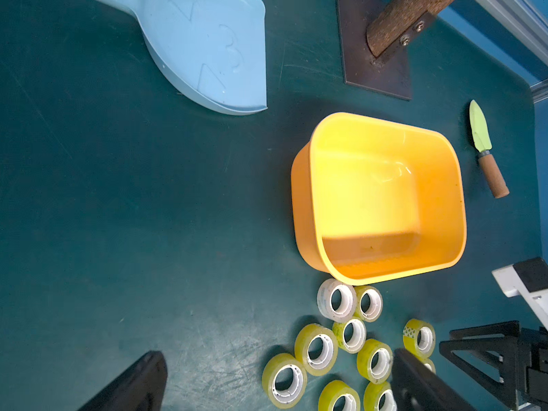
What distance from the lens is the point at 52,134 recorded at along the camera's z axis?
19.2cm

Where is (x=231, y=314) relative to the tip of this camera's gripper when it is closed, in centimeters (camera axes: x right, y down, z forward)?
(-4.5, 4.7, 13.5)

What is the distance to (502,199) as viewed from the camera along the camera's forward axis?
0.477m

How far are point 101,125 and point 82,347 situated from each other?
0.563 feet

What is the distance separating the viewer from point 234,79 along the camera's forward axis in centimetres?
25.2

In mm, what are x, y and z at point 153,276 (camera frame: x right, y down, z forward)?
(-108, 60, 205)

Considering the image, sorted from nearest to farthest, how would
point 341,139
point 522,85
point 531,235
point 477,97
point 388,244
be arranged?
point 341,139 → point 388,244 → point 477,97 → point 531,235 → point 522,85

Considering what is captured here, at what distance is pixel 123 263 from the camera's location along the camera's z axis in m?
0.198

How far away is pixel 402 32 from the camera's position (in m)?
0.315

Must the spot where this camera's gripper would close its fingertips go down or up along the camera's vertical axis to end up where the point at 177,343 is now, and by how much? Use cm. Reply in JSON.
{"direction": "down", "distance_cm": 6.1}

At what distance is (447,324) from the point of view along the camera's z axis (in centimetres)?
35.9

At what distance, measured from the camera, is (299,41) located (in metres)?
0.304

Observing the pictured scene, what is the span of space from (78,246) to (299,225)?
19.5 cm

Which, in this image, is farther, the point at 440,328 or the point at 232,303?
the point at 440,328

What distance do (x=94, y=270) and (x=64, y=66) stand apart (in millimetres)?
160

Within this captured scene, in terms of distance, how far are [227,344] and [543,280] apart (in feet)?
1.104

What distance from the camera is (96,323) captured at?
18.5 centimetres

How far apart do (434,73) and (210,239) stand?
476mm

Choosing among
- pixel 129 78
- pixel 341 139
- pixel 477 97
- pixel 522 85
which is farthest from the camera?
pixel 522 85

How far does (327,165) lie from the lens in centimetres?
29.5

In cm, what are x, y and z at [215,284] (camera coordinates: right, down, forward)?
(-5.8, 7.4, 22.5)

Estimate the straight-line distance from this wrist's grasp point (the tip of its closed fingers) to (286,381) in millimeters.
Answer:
192

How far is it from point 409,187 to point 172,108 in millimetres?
336

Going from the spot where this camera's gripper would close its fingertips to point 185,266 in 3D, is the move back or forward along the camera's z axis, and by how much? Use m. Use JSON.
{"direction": "forward", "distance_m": 0.124}

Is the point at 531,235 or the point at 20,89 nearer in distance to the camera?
the point at 20,89

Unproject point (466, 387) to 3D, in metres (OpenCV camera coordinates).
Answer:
(0.324, 0.287, 0.362)

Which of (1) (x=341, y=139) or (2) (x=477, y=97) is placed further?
(2) (x=477, y=97)
